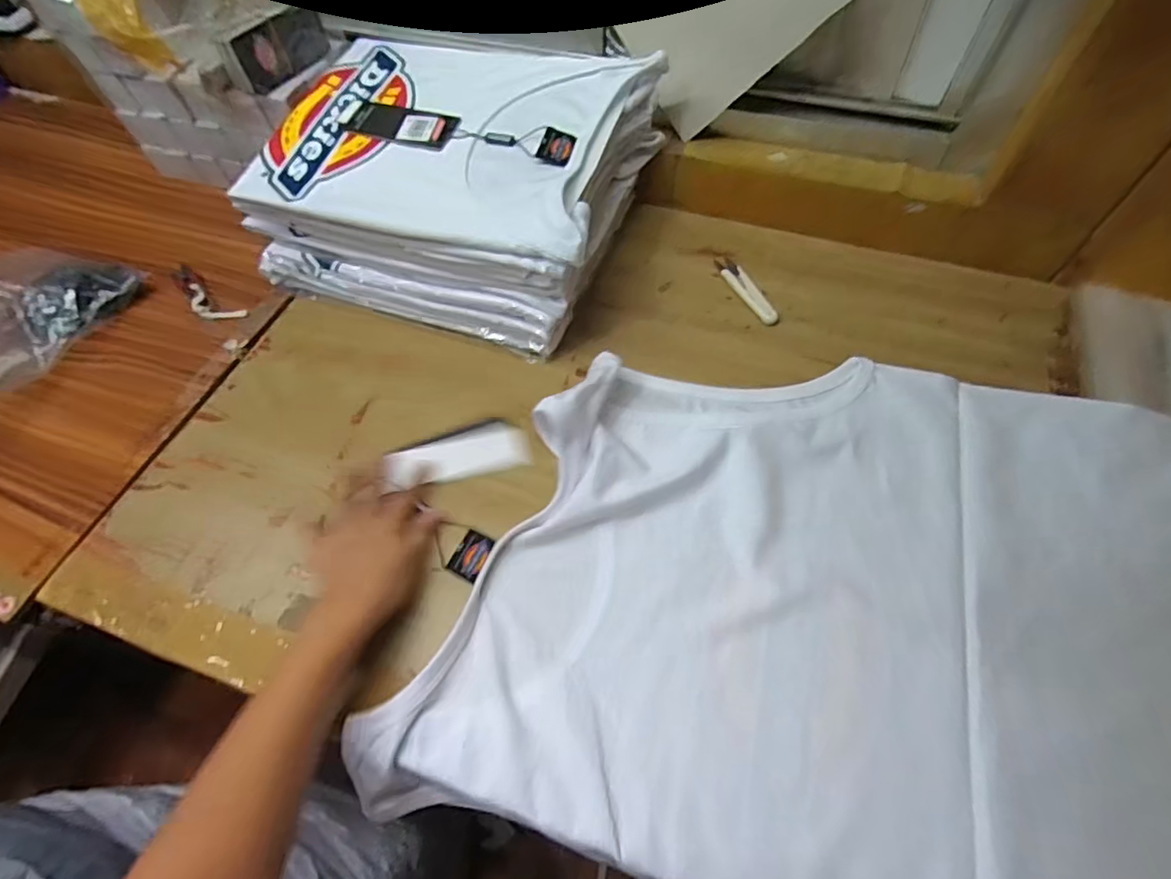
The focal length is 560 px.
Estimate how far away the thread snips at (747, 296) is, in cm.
58.8
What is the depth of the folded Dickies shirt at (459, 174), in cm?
54.6
